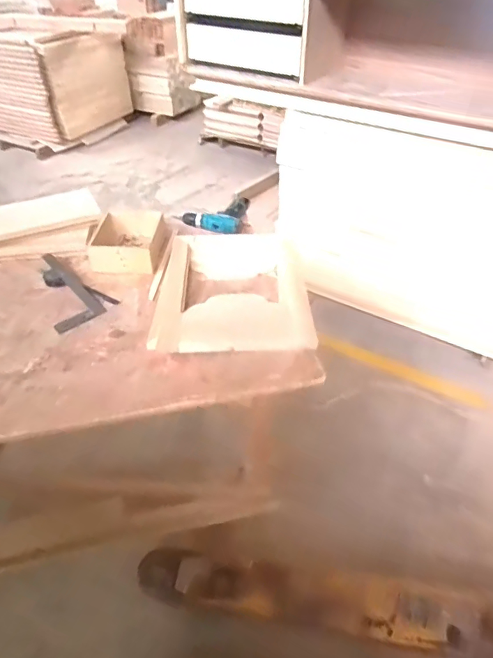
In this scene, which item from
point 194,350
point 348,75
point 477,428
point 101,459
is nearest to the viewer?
point 194,350

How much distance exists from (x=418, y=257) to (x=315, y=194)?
1.790ft

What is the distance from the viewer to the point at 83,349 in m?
1.067

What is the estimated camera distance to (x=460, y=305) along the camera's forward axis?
206.5 centimetres

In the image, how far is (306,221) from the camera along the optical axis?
2183 millimetres

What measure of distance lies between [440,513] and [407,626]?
542 millimetres

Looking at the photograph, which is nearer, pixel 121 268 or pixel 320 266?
pixel 121 268

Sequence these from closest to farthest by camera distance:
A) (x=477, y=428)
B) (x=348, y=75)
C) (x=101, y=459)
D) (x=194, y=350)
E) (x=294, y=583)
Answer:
1. (x=194, y=350)
2. (x=294, y=583)
3. (x=101, y=459)
4. (x=477, y=428)
5. (x=348, y=75)

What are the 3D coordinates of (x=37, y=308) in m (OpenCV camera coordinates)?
(-0.533, -0.053, 1.176)

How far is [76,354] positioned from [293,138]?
1399 mm

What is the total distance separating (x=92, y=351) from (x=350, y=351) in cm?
129.5

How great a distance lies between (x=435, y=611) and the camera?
3.978 ft

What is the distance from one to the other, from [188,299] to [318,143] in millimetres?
1173

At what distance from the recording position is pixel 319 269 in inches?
89.81

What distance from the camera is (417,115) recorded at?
5.914ft

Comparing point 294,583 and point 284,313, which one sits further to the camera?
point 294,583

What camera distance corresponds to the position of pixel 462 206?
1888mm

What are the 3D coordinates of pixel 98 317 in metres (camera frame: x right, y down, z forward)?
(-0.367, -0.028, 1.143)

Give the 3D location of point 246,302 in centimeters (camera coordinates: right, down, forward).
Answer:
(-0.1, -6.8, 117.8)

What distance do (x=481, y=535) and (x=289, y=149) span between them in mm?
1672

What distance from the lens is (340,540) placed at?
4.152 feet

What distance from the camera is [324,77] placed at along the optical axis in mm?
2043

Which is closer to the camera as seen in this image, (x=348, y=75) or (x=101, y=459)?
(x=101, y=459)
